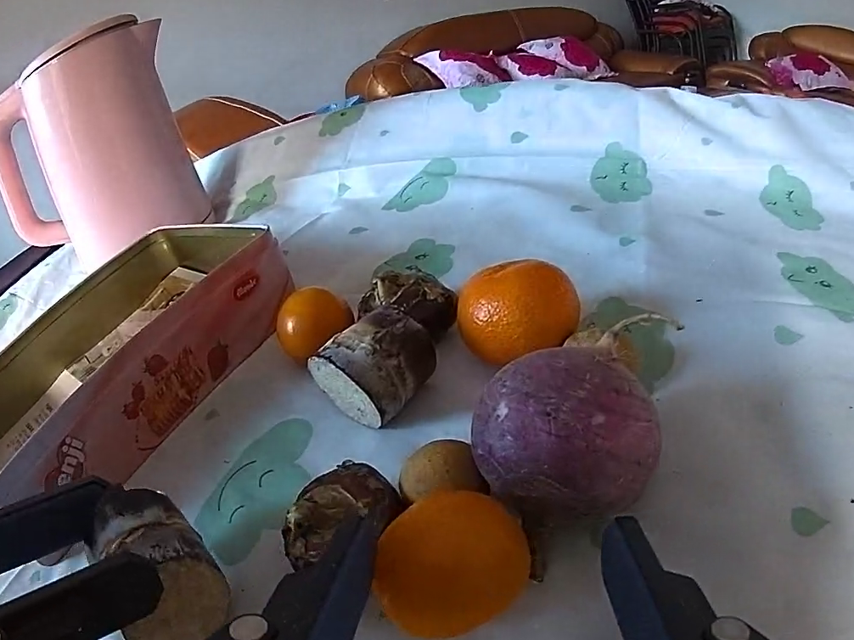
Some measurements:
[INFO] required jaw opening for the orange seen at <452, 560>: 1.5 inches
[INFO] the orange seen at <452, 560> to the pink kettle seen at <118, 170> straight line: 16.4 inches
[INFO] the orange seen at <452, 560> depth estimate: 4.5 inches
